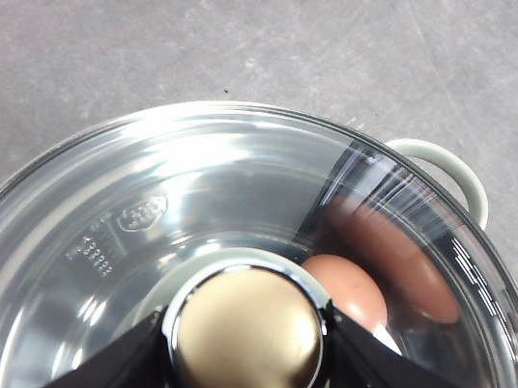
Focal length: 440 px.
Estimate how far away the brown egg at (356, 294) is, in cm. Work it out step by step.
Actual size ~ 4.9 cm
Opposite edges: (317, 256), (385, 323)
Size in pixels = sqrt((385 - 317)**2 + (323 - 256)**2) = 95 px
Distance from the camera = focal length * actual size / size in pixels = 440 * 4.9 / 95 = 22.7 cm
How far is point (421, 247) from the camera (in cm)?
21.3
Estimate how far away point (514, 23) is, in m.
0.454
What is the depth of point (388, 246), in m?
0.221
